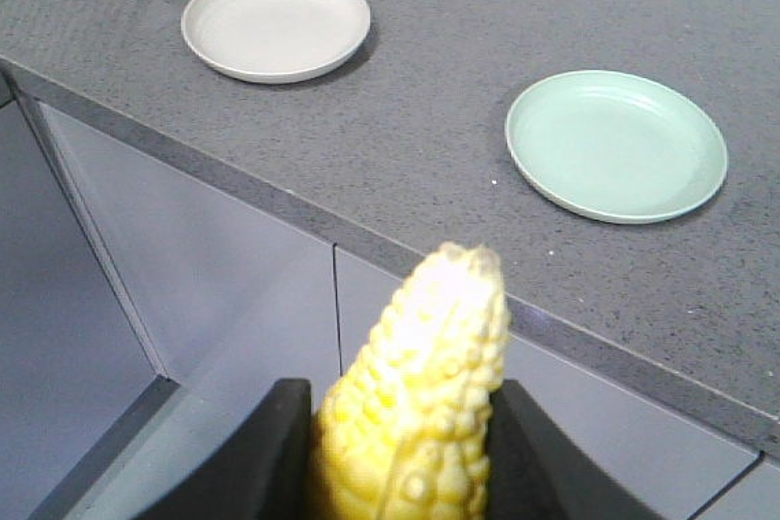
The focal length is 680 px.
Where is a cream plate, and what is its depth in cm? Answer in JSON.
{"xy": [273, 26], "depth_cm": 75.9}
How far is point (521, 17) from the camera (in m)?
0.79
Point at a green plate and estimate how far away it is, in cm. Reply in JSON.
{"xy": [614, 147], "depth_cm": 64.8}
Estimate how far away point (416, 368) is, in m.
0.11
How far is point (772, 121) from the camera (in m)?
0.69
